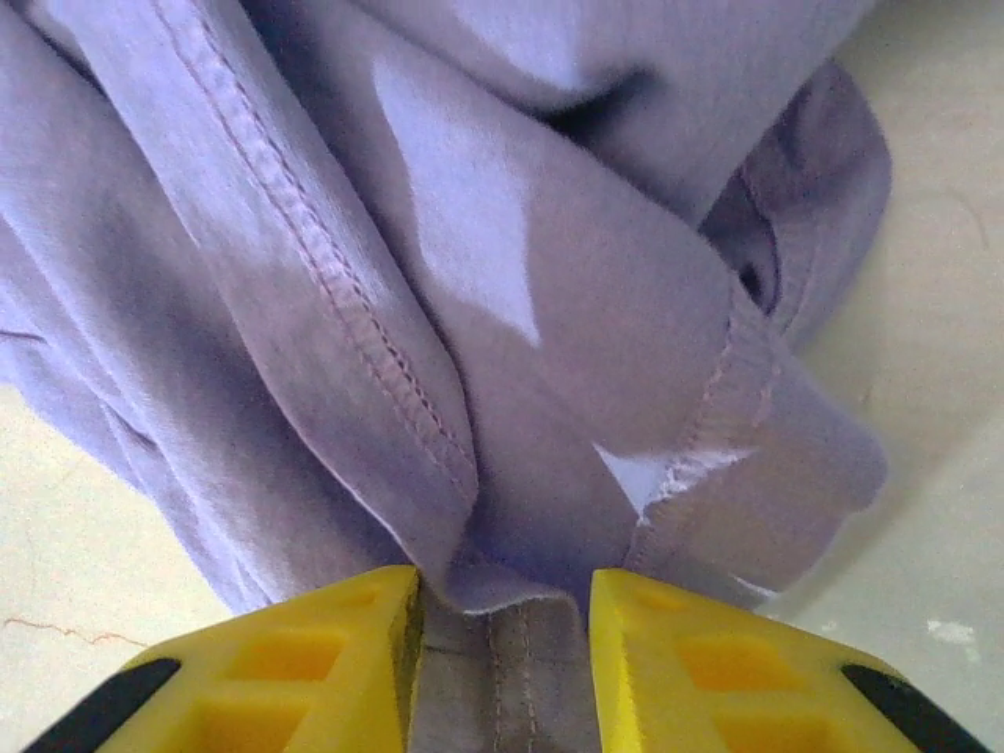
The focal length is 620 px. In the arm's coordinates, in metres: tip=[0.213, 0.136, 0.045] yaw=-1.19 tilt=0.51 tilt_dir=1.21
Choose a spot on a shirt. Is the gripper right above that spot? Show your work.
Shirt: at (516, 283)
Spot straight below the gripper: (507, 596)
Error right in the image ≈ 0.006 m
Error up in the image ≈ 0.046 m
Image right, in the arm's axes = (cos(yaw), sin(yaw)) = (cos(-1.19), sin(-1.19)) = (0.372, -0.928)
Image up, in the arm's axes = (-sin(yaw), cos(yaw)) = (0.928, 0.372)
Move = error right × image right + error up × image up = 0.006 × (0.372, -0.928) + 0.046 × (0.928, 0.372) = (0.045, 0.012) m
Target = tip + move = (0.213, 0.136) + (0.045, 0.012) = (0.258, 0.148) m
Distance to move = √(0.045² + 0.012²) = 0.047 m
Lined up (within 0.02 m)? 0.047 ≥ 0.02, so no
